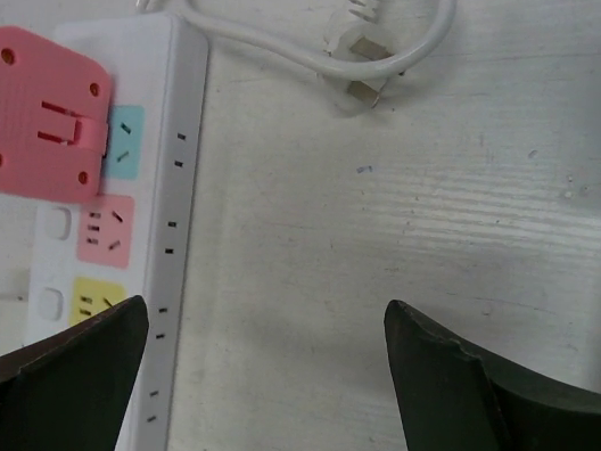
Which half of the picture (left or right) would you mask so that the pink rectangular plug block located at (31, 129) disappears?
Options: left | right
left
Which side edge of the image, right or left, would the white plastic power strip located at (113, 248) reach if pushed sideways along the longest route out?
Options: left | right
right
If the gripper sweeps from the far right of the camera view to the far left, does it pass the white plastic power strip before or after passing its current position?
Options: before | after
after
If a vertical line through the gripper splits the frame and I delete the piece holding the pink rectangular plug block located at (31, 129), is it the right or left piece that gets deleted?
Options: right | left
left
